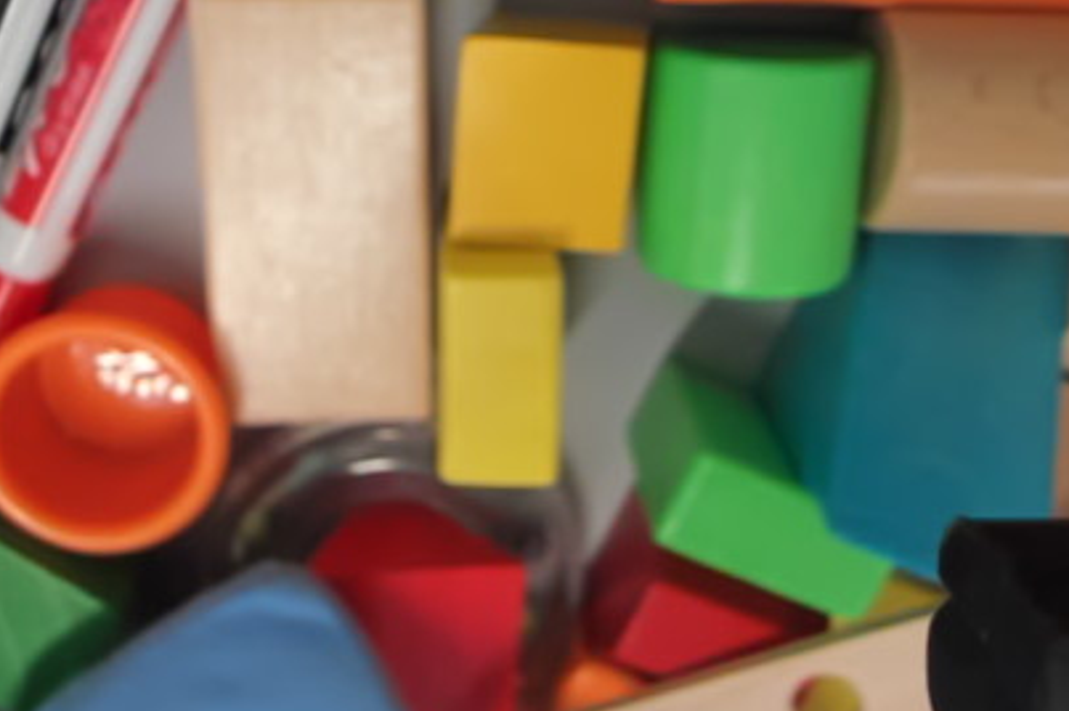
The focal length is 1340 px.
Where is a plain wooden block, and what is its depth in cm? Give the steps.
Location: (311, 70)
Edge pixels: (204, 205), (427, 199)
Size in pixels = sqrt((427 - 204)^2 + (205 - 199)^2) = 223 px
Real size ≈ 4.4 cm
Depth = focal length * real size / size in pixels = 1340 * 4.4 / 223 = 26.4 cm
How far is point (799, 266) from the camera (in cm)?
25.3
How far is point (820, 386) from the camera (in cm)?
27.0
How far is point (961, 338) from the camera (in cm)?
26.9
